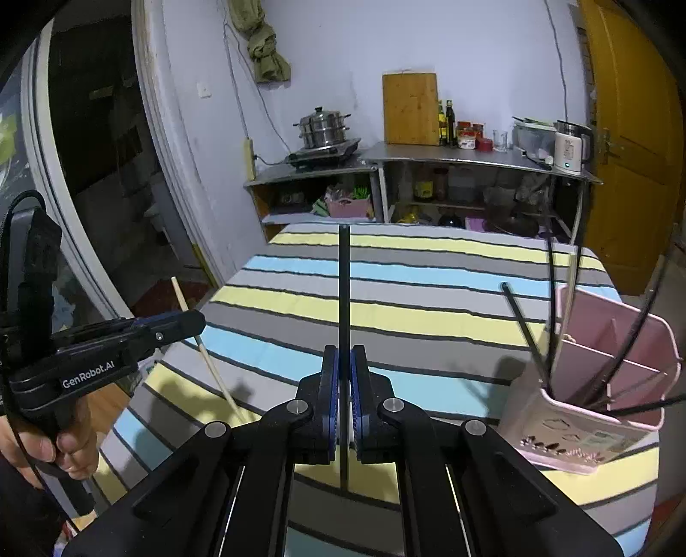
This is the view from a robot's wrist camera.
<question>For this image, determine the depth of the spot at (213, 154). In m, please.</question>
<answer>1.073 metres.</answer>
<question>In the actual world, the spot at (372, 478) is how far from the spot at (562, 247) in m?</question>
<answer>0.561 metres.</answer>
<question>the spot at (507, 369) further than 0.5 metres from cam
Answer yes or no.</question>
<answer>No.</answer>
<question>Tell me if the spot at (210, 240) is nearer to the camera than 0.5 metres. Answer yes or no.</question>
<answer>No.</answer>
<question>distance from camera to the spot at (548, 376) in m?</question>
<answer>0.137 metres.</answer>
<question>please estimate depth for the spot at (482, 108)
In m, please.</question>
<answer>1.048 metres.</answer>
